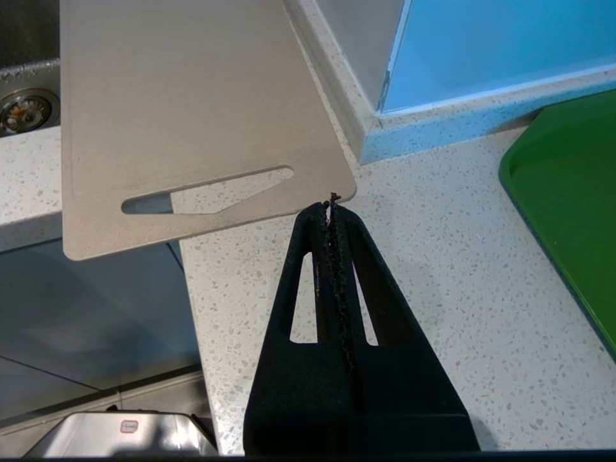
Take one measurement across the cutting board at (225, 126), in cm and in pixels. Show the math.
Real size: about 27.5 cm
Endpoints: (61, 130), (330, 124)
Size in pixels = sqrt((330 - 61)^2 + (130 - 124)^2) = 269 px
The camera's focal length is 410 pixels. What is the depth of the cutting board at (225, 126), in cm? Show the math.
Distance from the camera = focal length * real size / size in pixels = 410 * 27.5 / 269 = 41.9 cm
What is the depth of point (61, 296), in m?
0.551
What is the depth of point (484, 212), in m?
0.372
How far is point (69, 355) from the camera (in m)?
0.787
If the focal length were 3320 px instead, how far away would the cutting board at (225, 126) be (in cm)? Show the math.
Distance from the camera = focal length * real size / size in pixels = 3320 * 27.5 / 269 = 339.4 cm
